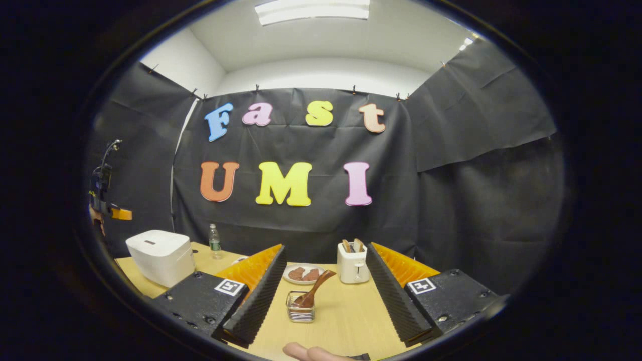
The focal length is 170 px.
**Find the distance between the plate @ <288, 275> and the spot at <364, 241>.
1: 15.2 in
2: 7.6 in
3: 10.7 in
4: 21.5 in**
4

**Find the distance between the toaster @ <353, 263> and the spot at <325, 183>.
1: 48.8 in
2: 33.6 in
3: 16.0 in
4: 23.2 in**
4

**Answer this for the image: the toaster @ <353, 263> closer to the camera than the spot at <364, 241>?
1: No
2: Yes**
2

